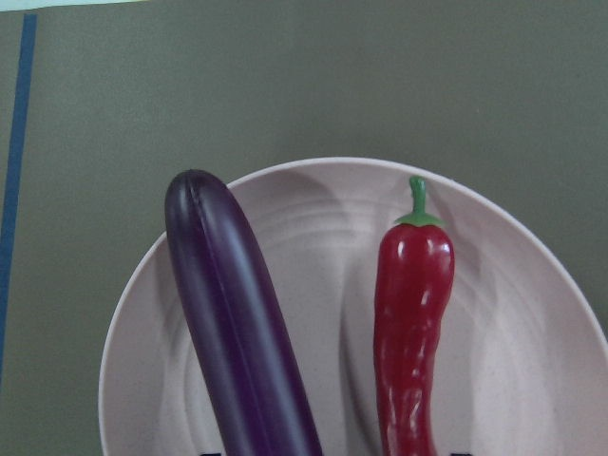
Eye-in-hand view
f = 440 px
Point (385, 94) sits 22.5 centimetres from the camera.
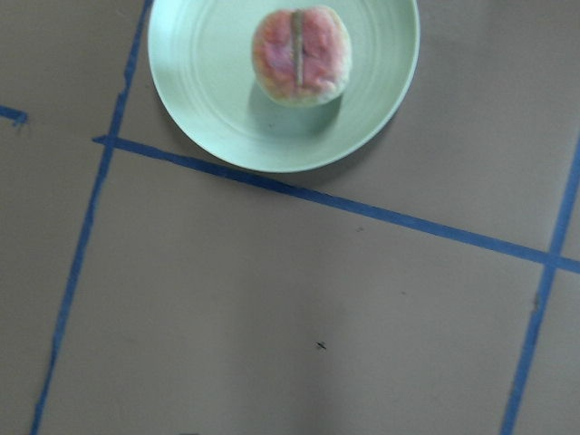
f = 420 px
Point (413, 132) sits 36.6 centimetres from the camera.
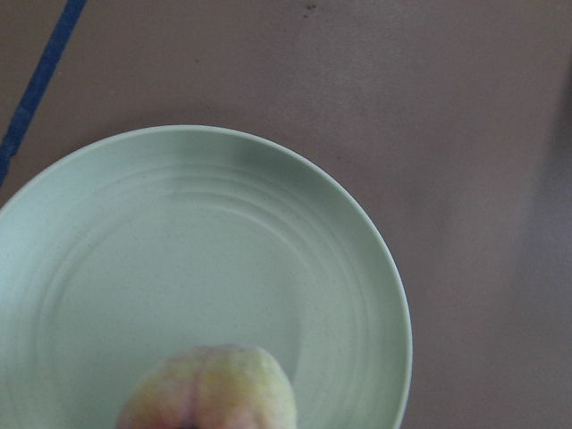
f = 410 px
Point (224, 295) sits 22.9 centimetres from the camera.
